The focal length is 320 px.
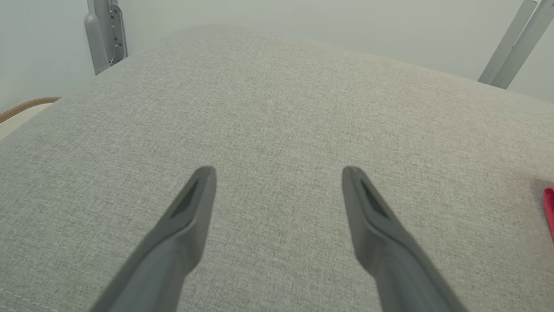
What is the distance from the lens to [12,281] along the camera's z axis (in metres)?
0.173

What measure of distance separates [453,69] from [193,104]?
70.2 cm

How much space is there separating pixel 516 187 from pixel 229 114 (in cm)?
25.9

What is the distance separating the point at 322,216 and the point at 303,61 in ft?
0.822

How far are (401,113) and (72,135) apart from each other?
0.311 meters

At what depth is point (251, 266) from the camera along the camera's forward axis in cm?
19.4

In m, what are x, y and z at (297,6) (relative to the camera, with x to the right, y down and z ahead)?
(0.049, -0.357, 0.760)

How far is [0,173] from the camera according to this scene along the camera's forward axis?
0.717 ft

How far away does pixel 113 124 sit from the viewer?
267 millimetres

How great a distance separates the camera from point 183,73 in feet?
1.144

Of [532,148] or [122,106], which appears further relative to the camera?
[532,148]

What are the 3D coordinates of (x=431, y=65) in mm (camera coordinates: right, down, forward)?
(371, -219, 770)

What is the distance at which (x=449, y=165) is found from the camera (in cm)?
28.0

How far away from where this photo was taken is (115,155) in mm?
239

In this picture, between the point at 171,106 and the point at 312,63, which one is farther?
the point at 312,63

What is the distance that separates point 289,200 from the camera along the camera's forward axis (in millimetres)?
229

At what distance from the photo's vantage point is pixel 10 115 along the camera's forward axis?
1.809ft

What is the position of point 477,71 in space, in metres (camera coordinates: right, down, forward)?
(0.476, -0.200, 0.756)

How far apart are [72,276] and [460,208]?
0.889ft

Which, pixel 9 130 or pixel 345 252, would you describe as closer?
pixel 345 252

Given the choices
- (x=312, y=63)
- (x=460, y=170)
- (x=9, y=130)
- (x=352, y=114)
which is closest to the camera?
(x=460, y=170)

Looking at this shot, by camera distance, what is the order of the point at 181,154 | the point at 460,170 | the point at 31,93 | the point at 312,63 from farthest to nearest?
the point at 31,93 > the point at 312,63 > the point at 460,170 > the point at 181,154

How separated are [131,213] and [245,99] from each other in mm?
159
